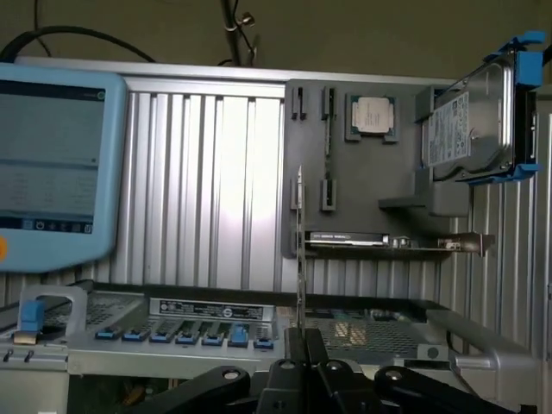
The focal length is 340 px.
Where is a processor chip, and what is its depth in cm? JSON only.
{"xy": [373, 115], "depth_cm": 40.1}
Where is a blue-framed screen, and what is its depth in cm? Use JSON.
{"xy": [52, 165], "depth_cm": 37.5}
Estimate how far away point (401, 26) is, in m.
1.314
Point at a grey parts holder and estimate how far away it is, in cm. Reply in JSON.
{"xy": [362, 172], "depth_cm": 41.2}
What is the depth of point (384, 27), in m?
1.310
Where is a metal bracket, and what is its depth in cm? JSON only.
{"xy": [388, 242], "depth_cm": 33.5}
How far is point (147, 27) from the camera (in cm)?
126.6
